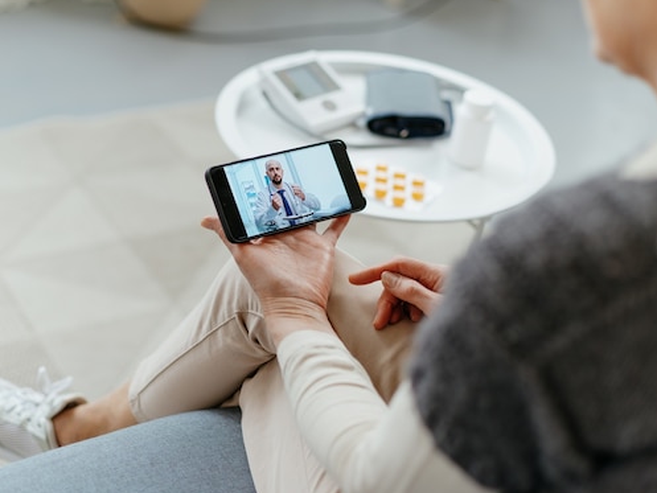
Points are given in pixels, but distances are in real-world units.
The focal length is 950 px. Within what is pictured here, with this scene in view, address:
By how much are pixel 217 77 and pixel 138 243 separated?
28.9 inches

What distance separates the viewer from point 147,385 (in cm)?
116

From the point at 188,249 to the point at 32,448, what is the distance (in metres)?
0.64

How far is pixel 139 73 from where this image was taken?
2393 millimetres

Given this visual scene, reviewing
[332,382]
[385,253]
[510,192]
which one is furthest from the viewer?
[385,253]

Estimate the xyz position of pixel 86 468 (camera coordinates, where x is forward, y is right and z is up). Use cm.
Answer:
(96, -25, -23)

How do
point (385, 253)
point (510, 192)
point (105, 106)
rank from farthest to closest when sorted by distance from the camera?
point (105, 106), point (385, 253), point (510, 192)

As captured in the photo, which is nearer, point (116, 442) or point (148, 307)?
point (116, 442)

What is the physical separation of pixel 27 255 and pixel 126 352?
322 millimetres

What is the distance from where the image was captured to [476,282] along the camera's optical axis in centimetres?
58

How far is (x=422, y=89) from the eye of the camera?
1.63m

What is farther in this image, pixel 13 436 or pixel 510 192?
pixel 510 192

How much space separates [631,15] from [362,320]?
48 cm

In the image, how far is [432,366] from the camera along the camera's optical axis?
0.60 m

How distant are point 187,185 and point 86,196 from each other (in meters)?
0.21

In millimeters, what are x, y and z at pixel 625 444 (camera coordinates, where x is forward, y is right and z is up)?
(567, 176, -117)

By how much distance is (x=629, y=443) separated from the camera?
1.85 feet

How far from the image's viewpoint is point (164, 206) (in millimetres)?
1946

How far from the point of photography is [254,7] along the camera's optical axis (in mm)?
2831

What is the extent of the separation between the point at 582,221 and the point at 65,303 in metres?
1.27

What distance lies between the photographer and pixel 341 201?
1.19m

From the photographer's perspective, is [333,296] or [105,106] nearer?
[333,296]

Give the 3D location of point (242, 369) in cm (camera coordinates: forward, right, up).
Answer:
(108, -10, -14)
